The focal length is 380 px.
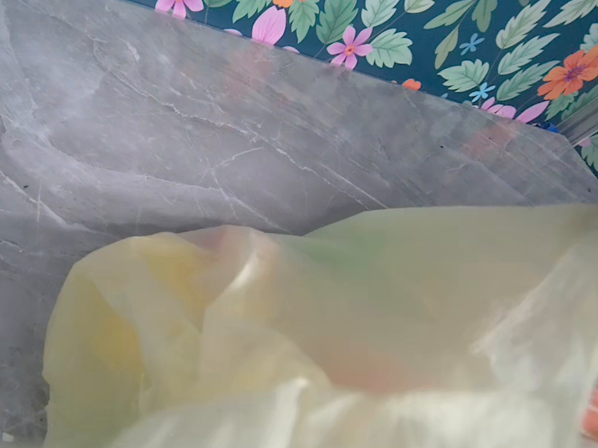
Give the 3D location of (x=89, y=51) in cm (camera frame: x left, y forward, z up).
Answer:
(19.0, 32.0, 15.0)

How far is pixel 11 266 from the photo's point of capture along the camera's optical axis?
191 millimetres

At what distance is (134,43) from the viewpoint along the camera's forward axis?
36.0cm

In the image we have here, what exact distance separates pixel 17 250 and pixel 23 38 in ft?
0.659

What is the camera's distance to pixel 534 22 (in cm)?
64.8

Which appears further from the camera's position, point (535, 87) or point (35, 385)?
point (535, 87)

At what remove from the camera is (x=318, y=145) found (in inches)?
16.87

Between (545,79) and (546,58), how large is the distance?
4.3 centimetres

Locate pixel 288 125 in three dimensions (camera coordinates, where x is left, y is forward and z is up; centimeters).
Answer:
(1.6, 42.0, 9.5)

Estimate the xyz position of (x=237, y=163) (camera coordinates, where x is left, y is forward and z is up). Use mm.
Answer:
(58, 348, 51)

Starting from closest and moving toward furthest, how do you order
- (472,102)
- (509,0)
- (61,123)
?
(61,123) → (509,0) → (472,102)

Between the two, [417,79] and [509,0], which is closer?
[509,0]

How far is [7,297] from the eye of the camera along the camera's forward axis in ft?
0.595

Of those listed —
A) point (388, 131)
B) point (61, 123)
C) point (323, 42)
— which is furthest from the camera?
point (323, 42)

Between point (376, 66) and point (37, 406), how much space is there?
0.587 meters

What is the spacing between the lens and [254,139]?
1.243 feet

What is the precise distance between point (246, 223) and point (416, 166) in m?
0.264

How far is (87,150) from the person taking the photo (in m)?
0.264

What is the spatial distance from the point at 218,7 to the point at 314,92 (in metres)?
0.152

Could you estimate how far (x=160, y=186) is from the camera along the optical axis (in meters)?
0.285

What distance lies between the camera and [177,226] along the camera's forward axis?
27.3 centimetres

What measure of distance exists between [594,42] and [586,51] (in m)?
0.013

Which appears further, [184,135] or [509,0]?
[509,0]
